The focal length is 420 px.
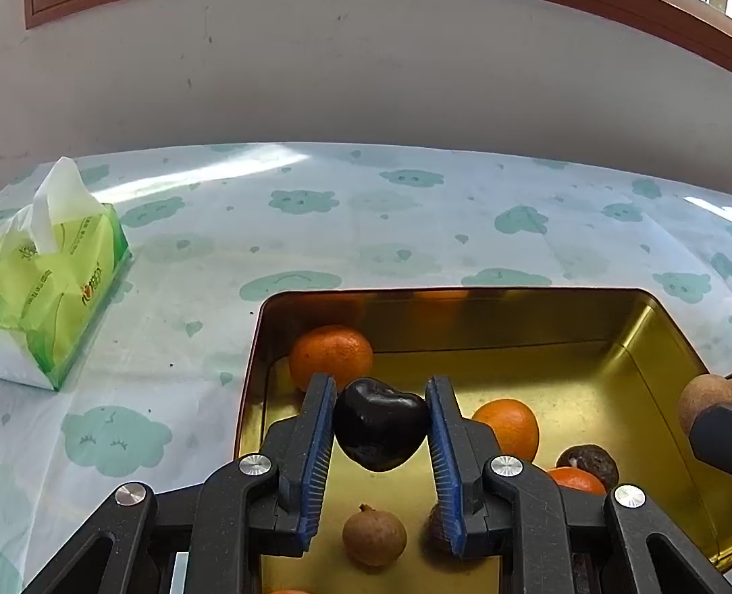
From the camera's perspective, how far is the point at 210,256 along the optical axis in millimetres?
309

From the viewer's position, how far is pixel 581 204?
41.4 centimetres

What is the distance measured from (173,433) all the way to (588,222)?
411 millimetres

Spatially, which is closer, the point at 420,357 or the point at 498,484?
the point at 498,484

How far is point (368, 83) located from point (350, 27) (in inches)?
3.46

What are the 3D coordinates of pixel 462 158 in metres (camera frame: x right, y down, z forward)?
(0.116, -0.166, 0.472)

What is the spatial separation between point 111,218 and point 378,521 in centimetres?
26.4

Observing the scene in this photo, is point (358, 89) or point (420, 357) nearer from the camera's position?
point (420, 357)

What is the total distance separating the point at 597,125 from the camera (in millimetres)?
555

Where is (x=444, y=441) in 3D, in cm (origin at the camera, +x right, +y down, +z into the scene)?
(1.8, 3.4, 9.2)

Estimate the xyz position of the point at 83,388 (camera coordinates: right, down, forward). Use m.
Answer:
(-0.171, 0.057, 0.205)

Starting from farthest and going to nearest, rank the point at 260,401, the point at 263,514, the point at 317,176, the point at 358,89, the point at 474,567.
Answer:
the point at 358,89
the point at 317,176
the point at 260,401
the point at 474,567
the point at 263,514

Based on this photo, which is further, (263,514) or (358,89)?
(358,89)

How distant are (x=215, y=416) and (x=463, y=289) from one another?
0.484 feet

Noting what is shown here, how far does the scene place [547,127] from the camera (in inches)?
22.32

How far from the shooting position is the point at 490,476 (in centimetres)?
7.8

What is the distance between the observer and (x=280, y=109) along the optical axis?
0.563 metres

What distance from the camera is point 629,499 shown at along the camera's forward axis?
64mm

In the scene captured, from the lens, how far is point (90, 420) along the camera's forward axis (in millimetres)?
190

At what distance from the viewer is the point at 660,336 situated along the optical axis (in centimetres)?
20.9

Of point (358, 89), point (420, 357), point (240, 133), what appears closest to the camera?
point (420, 357)

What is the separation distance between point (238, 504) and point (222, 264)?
0.255 meters

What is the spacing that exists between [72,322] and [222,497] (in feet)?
0.692
